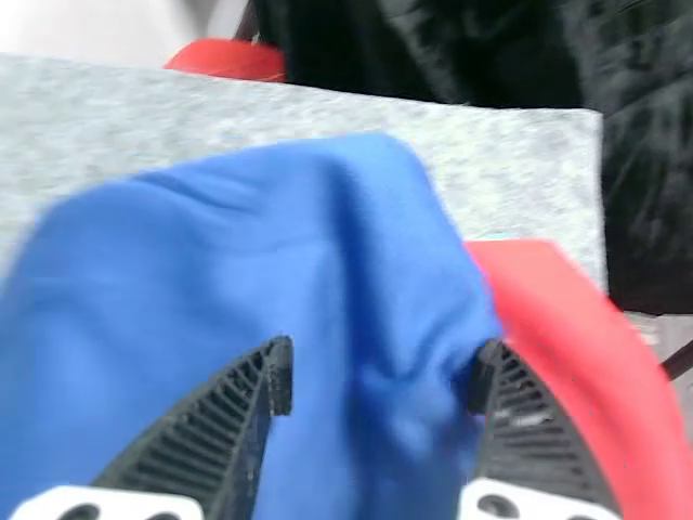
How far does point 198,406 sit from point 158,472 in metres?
0.017

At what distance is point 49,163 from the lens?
10.74 inches

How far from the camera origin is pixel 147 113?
28.7cm

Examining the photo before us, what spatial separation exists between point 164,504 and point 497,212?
21.9cm

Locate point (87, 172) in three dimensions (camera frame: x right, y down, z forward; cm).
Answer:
(-13.8, -4.5, 27.1)

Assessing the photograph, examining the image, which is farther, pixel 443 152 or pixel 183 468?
pixel 443 152

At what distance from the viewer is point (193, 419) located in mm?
96

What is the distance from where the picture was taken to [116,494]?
73 mm

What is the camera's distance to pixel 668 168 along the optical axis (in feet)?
1.218

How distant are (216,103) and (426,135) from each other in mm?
124

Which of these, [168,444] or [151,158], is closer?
[168,444]

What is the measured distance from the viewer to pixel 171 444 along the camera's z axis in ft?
0.297

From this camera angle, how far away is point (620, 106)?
36.5 centimetres

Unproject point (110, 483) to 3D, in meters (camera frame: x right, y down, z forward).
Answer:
(-0.036, 0.036, 0.079)

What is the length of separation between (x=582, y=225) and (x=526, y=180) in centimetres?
3.6

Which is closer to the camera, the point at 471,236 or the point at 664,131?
the point at 471,236

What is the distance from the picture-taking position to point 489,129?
274 mm

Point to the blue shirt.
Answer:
(272, 272)
